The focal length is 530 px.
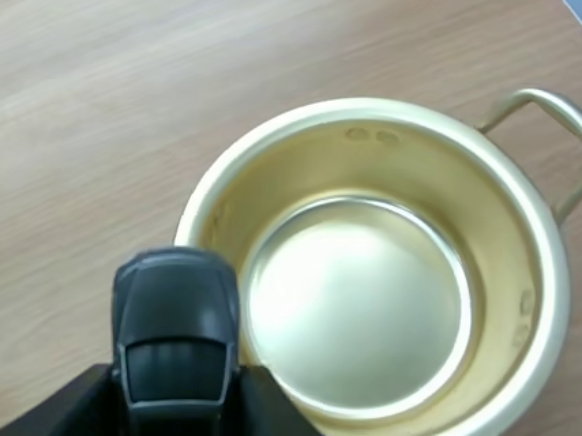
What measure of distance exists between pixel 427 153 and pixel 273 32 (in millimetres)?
157

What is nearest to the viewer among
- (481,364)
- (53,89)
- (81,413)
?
(81,413)

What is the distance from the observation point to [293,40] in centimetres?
35.9

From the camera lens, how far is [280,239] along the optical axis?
0.995ft

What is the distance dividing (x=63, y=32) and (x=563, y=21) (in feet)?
1.103

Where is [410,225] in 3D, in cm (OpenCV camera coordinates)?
(6.5, 0.4, 30.0)

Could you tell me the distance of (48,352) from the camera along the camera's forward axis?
0.291 m

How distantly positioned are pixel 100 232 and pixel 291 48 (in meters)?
0.173

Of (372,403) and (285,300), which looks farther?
(285,300)

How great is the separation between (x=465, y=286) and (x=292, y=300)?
0.090 meters

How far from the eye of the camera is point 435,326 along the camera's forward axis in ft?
0.908

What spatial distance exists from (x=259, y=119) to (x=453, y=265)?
0.479ft

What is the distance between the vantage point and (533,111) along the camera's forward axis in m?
0.326

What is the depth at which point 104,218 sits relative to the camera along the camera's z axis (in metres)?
0.321

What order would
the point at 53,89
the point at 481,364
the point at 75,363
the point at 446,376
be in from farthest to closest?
1. the point at 53,89
2. the point at 75,363
3. the point at 446,376
4. the point at 481,364

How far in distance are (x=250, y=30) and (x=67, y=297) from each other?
0.701 ft

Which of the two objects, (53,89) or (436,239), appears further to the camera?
(53,89)

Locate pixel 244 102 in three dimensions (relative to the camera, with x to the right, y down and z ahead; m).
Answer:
(-0.031, -0.074, 0.344)

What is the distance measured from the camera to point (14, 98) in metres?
0.361

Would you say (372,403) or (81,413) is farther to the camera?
(372,403)

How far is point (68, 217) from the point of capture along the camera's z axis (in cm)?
32.3

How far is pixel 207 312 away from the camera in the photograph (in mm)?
104

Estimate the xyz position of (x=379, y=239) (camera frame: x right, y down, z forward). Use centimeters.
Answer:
(4.8, 1.2, 29.9)
